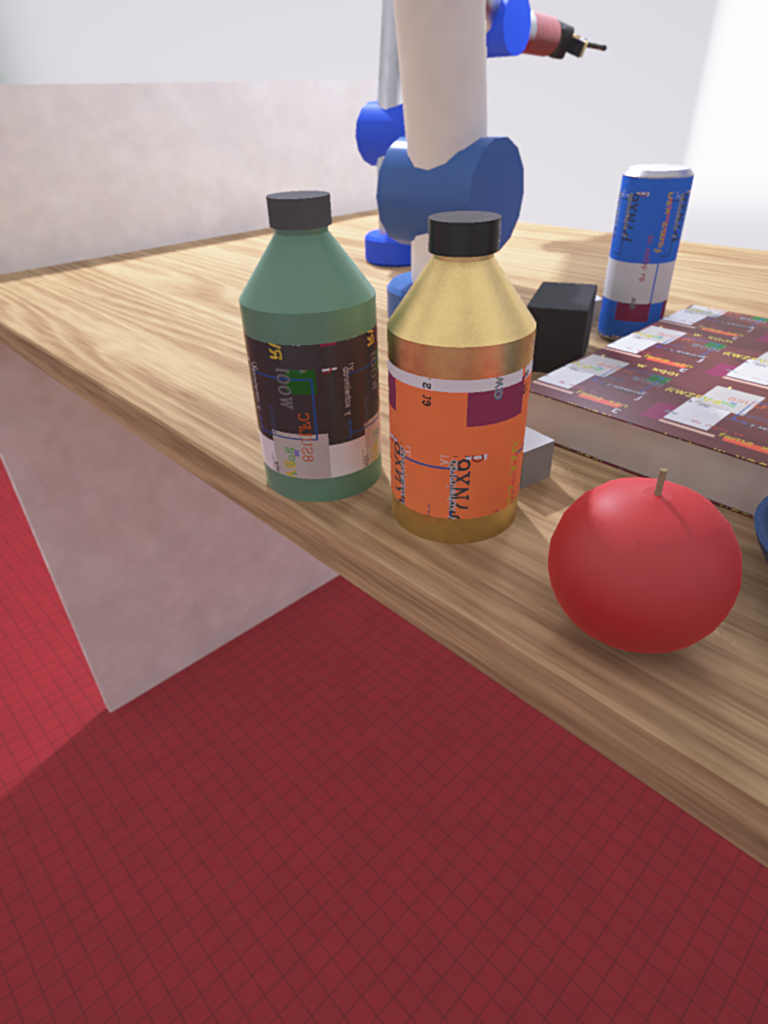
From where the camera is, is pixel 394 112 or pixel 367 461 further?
pixel 394 112

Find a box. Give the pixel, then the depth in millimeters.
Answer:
(561, 323), 468 millimeters

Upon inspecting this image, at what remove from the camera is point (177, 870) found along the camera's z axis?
1007mm

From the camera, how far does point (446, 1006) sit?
846 millimetres

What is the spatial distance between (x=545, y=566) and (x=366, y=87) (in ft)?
3.818

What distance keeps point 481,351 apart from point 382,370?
0.859 ft

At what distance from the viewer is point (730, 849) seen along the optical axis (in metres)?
1.009

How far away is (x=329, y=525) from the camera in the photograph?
326mm

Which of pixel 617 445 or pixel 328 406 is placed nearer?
pixel 328 406

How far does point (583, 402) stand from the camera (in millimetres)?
371

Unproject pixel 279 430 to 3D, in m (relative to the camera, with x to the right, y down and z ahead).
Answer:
(-0.055, -0.043, 0.326)

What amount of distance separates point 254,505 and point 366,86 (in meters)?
1.077

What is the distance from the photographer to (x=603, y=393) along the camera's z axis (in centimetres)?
38.1

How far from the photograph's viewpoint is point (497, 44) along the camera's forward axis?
0.824 meters

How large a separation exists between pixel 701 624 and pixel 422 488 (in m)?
0.133

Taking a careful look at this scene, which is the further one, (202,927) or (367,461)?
(202,927)

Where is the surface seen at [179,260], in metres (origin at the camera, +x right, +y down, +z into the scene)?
(-0.294, -0.362, 0.893)

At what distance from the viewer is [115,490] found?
109.2cm
